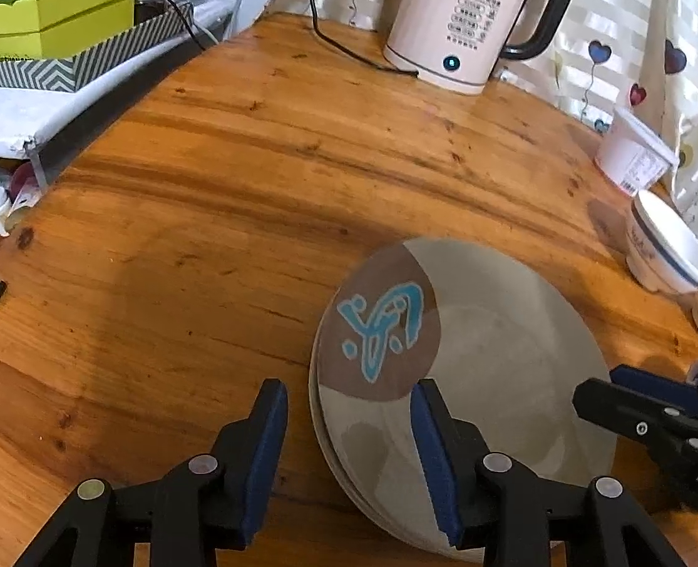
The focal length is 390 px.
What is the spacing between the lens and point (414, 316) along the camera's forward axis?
0.539 ft

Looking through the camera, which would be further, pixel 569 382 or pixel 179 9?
pixel 179 9

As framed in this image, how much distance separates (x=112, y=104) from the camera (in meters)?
0.32

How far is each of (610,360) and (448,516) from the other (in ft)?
0.72

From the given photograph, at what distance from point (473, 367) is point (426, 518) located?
75 mm

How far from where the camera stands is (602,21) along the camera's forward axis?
1.427 ft

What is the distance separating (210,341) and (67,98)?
11.46 inches

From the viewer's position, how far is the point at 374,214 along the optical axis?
0.24 m

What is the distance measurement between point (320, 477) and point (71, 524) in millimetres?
104

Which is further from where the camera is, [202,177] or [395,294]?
[202,177]

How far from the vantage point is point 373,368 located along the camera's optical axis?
0.14 m

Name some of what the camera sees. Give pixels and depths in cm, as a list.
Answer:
- white tub (634, 158): 37.2 cm
- pink electric kettle (468, 30): 35.9 cm
- round wooden table (222, 174): 22.6 cm

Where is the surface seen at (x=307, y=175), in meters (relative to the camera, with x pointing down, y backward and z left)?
(-0.071, -0.245, 0.027)

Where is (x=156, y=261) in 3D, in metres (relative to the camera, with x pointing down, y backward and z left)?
(-0.012, -0.178, 0.097)

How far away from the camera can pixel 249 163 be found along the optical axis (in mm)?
239

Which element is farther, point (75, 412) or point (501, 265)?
point (501, 265)

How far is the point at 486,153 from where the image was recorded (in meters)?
0.33

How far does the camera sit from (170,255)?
0.18 meters
